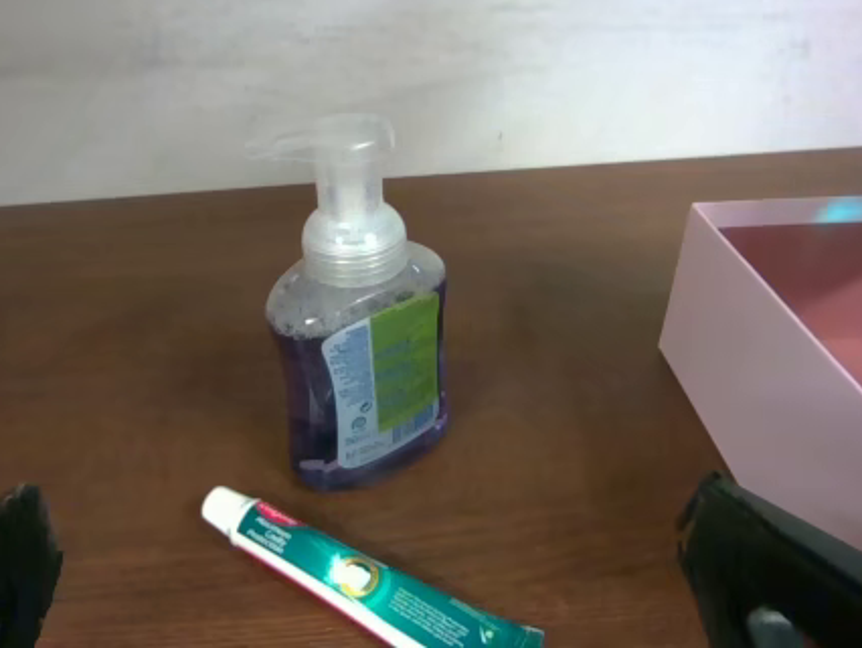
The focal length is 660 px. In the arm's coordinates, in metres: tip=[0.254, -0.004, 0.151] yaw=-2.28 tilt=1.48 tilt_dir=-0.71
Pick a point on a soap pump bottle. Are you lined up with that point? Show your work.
Soap pump bottle: pixel (359, 296)
Where the gripper would land, going straight down: below the picture
Offset right in the picture ≈ -0.009 m
Offset up in the picture ≈ 0.152 m
Picture right, in the arm's axes = (cos(yaw), sin(yaw)) = (cos(-2.28), sin(-2.28)) = (-0.651, -0.759)
Picture up, in the arm's axes = (-sin(yaw), cos(yaw)) = (0.759, -0.651)
Move = offset right * picture right + offset up * picture up = -0.009 * (-0.651, -0.759) + 0.152 * (0.759, -0.651) = (0.121, -0.092) m
Target = tip + move = (0.254, -0.004) + (0.121, -0.092) = (0.375, -0.096) m
Length of the move = sqrt(0.121^2 + (-0.092)^2) = 0.152 m
Lined up (within 0.02 m)? 0.152 >= 0.02, so no
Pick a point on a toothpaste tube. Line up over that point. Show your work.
Toothpaste tube: pixel (395, 606)
Where the gripper would land, going straight down: below the picture
Offset right in the picture ≈ 0.000 m
Offset up in the picture ≈ 0.081 m
Picture right, in the arm's axes = (cos(yaw), sin(yaw)) = (cos(-2.28), sin(-2.28)) = (-0.651, -0.759)
Picture up, in the arm's axes = (-sin(yaw), cos(yaw)) = (0.759, -0.651)
Move = offset right * picture right + offset up * picture up = 0.000 * (-0.651, -0.759) + 0.081 * (0.759, -0.651) = (0.061, -0.053) m
Target = tip + move = (0.254, -0.004) + (0.061, -0.053) = (0.315, -0.057) m
Length of the move = sqrt(0.061^2 + (-0.053)^2) = 0.081 m
Already lined up (within 0.02 m)? 0.081 >= 0.02, so no
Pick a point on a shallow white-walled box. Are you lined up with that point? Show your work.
Shallow white-walled box: pixel (844, 325)
Where the gripper would land, going straight down: below the picture
Offset right in the picture ≈ 0.261 m
Offset up in the picture ≈ 0.241 m
Picture right, in the arm's axes = (cos(yaw), sin(yaw)) = (cos(-2.28), sin(-2.28)) = (-0.651, -0.759)
Picture up, in the arm's axes = (-sin(yaw), cos(yaw)) = (0.759, -0.651)
Move = offset right * picture right + offset up * picture up = 0.261 * (-0.651, -0.759) + 0.241 * (0.759, -0.651) = (0.013, -0.355) m
Target = tip + move = (0.254, -0.004) + (0.013, -0.355) = (0.267, -0.359) m
Length of the move = sqrt(0.013^2 + (-0.355)^2) = 0.355 m
Lined up (within 0.02 m)? 0.355 >= 0.02, so no
